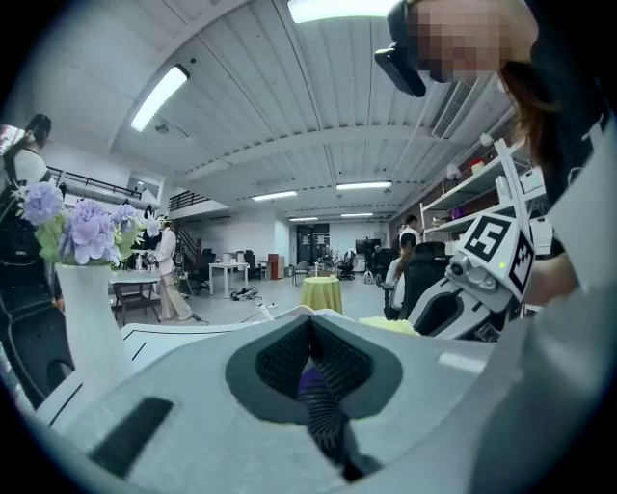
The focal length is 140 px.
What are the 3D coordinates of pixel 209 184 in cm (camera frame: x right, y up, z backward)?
(-275.5, 154.6, -339.1)

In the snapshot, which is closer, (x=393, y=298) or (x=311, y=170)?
(x=393, y=298)

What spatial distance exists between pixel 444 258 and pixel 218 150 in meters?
3.63

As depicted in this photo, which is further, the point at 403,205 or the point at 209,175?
the point at 403,205

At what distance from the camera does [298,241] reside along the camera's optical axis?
16.939ft

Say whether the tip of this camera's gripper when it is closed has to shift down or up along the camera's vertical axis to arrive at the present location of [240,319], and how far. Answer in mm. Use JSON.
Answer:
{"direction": "down", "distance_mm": 1169}

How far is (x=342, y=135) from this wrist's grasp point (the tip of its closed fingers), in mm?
2474

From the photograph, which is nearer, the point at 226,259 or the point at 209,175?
the point at 209,175

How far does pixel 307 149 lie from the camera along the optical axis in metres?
2.43

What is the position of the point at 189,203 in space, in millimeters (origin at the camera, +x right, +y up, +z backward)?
(-4594, 1443, -4520)

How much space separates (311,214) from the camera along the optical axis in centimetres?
500.0

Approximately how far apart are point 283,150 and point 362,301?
319.8 centimetres

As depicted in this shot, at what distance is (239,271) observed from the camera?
493.9cm

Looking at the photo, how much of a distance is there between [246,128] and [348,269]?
183.67 inches

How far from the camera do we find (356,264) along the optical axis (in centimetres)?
479.3

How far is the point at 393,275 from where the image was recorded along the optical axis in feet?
4.78

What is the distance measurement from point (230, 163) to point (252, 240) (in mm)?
2916

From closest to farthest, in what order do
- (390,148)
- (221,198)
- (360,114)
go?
(360,114) < (390,148) < (221,198)

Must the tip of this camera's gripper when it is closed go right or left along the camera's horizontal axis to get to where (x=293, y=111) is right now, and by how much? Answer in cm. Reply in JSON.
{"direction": "left", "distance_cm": 23.5}

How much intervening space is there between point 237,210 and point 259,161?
2.77m

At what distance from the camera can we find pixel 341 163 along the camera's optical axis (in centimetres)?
286.3

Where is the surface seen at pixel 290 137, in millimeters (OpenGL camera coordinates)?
(-317, 1707, -2091)

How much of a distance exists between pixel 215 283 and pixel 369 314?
4305mm

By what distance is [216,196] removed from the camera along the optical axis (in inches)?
150.61

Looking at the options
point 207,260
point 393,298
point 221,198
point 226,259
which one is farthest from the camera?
point 226,259

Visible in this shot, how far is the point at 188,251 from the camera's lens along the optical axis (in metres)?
4.78

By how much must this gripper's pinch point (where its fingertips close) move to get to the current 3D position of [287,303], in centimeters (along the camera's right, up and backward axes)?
(-46.2, -123.4, -271.8)
